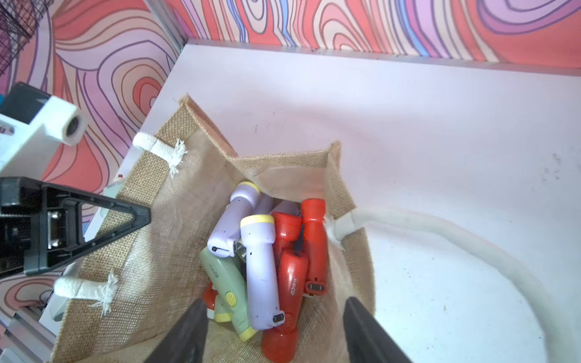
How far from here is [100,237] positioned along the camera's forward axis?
0.614ft

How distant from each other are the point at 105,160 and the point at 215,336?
20.32 inches

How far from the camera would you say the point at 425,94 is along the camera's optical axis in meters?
0.458

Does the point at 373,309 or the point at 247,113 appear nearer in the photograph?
the point at 373,309

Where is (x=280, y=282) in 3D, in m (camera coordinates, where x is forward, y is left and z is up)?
(0.274, 0.013, -0.116)

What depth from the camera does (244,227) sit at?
269 mm

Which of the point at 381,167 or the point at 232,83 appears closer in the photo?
the point at 381,167

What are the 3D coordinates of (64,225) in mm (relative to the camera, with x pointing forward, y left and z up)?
(177, 193, -35)

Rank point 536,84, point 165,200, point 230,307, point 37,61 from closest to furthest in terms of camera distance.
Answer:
1. point 165,200
2. point 230,307
3. point 37,61
4. point 536,84

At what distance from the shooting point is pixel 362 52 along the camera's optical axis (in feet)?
1.712

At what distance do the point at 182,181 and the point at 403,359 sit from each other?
0.813ft

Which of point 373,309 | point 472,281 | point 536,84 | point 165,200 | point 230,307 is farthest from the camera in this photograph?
point 536,84

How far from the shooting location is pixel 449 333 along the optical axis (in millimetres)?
319

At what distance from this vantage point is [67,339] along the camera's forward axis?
0.166 m

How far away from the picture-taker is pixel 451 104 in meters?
0.441

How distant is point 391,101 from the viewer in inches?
18.25

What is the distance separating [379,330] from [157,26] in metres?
0.770

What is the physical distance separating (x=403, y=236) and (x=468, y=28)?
0.375 metres

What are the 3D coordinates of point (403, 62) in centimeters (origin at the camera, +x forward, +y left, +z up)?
(49.4, -23.8, 23.5)

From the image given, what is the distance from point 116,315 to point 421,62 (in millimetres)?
630

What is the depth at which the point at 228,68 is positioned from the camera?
1.871 feet

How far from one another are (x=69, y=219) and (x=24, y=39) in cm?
41.1

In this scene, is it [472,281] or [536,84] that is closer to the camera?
[472,281]
